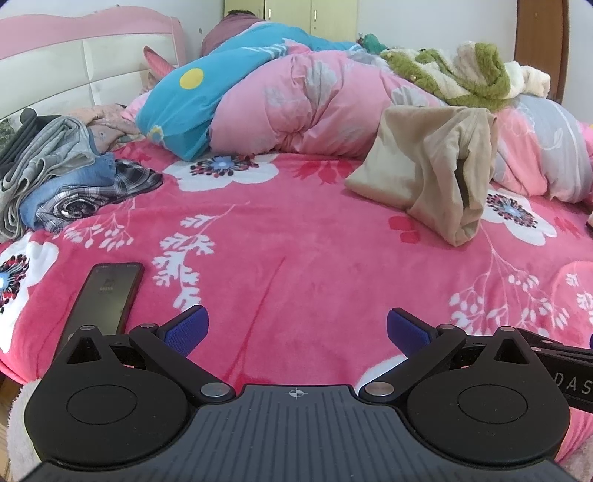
point <505, 163> farther than point <170, 260> by: 18 centimetres
viewer distance to point <201, 142>: 51 centimetres
d(point <201, 142>, point <352, 251>): 38 centimetres
farther target (point <445, 76>, point <401, 399>): point <445, 76>
point <445, 76>–point <505, 163> distance: 23 centimetres
